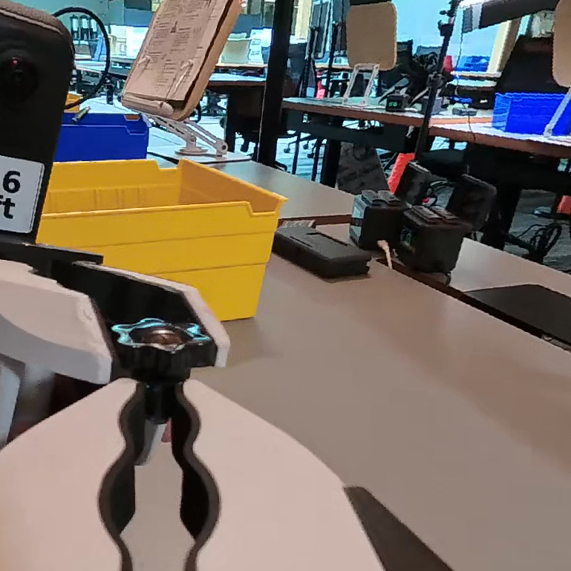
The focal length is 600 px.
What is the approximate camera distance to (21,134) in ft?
0.76

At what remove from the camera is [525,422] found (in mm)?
414

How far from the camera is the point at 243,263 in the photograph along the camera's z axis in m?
0.51

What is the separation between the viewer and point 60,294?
0.427 feet

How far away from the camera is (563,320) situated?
607mm

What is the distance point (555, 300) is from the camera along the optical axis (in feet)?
2.17

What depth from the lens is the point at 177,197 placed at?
2.205ft
